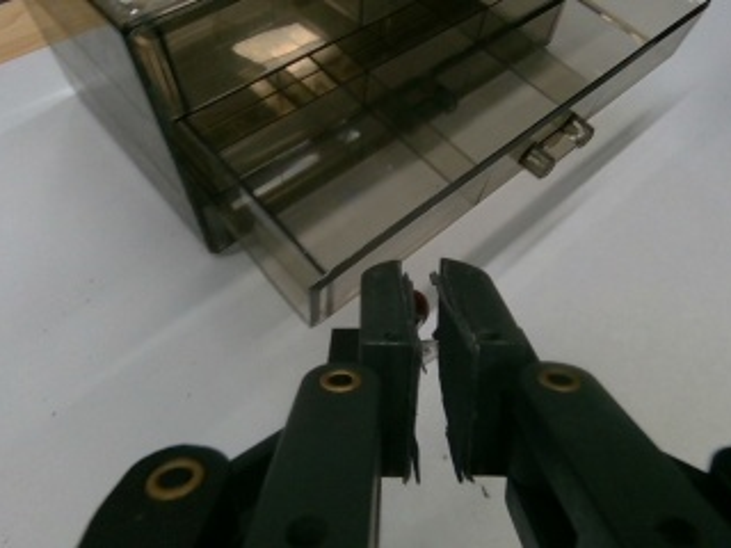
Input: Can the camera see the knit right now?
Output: Nope
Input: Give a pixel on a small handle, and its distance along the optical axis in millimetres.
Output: (553, 144), 187 mm
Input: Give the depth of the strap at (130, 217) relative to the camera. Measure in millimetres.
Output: No strap visible
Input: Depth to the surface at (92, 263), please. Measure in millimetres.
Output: 208 mm
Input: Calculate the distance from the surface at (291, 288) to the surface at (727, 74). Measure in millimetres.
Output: 300 mm
